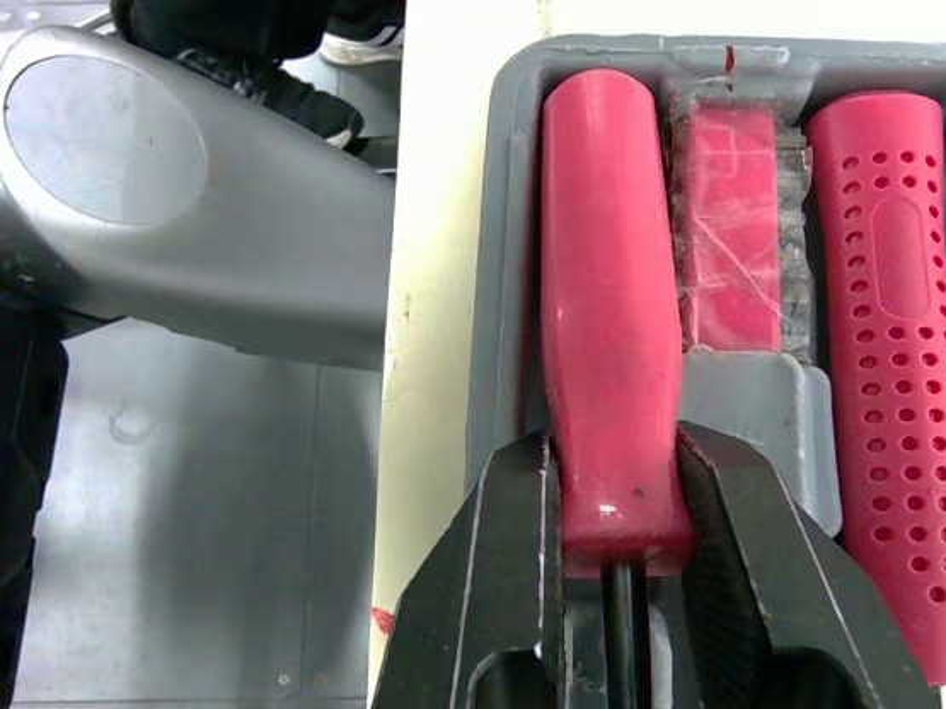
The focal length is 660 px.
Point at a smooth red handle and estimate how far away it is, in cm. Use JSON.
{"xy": [614, 326], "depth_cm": 9.3}
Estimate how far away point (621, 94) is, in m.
0.108
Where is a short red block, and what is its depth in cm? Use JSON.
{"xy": [737, 190], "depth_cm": 11.3}
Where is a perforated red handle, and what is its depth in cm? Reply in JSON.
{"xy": [895, 341], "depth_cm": 10.6}
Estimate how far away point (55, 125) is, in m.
0.198
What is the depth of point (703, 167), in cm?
11.4
